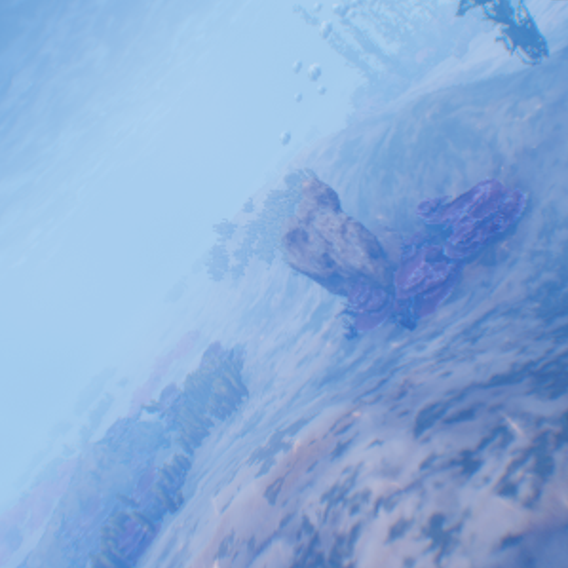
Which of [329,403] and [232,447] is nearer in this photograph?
[329,403]

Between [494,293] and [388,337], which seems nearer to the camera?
[494,293]

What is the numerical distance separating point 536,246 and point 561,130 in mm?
2106

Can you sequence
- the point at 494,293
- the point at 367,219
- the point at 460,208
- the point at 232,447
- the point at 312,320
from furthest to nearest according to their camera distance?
the point at 312,320, the point at 367,219, the point at 232,447, the point at 460,208, the point at 494,293

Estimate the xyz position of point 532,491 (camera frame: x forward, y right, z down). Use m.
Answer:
(4.63, 1.74, 1.42)

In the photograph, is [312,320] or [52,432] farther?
[52,432]

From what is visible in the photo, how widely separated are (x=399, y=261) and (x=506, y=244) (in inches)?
114

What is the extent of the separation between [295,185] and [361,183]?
6507mm

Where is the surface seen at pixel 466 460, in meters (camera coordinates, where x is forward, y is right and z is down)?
(5.38, 1.50, 1.42)

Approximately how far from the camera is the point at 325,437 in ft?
24.8

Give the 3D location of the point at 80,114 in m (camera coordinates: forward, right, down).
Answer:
(35.46, -12.46, -10.44)

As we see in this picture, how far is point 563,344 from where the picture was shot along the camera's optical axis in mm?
6544

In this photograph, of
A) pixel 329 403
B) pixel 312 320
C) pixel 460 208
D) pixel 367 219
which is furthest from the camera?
pixel 312 320

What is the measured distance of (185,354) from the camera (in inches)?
1069

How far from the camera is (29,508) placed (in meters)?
25.6

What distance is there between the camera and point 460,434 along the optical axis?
5.77 m

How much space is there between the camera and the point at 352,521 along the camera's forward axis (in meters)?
5.88

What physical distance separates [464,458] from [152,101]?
177ft

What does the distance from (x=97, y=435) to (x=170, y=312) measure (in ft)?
40.9

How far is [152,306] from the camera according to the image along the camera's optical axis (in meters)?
58.7

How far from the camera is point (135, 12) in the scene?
95.2 ft

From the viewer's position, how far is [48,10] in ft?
66.4

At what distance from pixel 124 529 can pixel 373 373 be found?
729 centimetres
